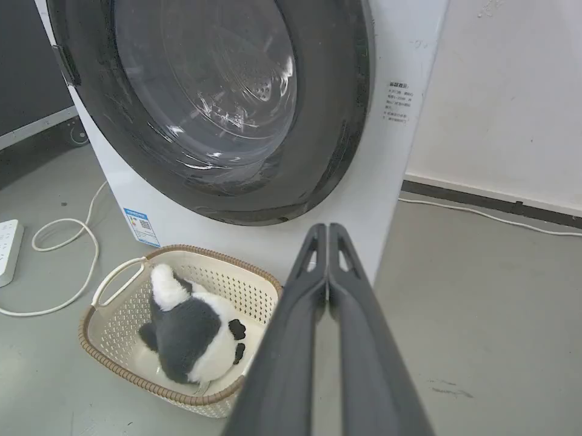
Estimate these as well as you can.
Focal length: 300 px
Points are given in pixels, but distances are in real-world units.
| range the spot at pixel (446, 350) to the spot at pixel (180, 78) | 28 in |
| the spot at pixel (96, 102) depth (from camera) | 20 in |
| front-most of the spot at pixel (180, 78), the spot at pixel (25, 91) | The spot at pixel (180, 78) |
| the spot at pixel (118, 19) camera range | 18 in |
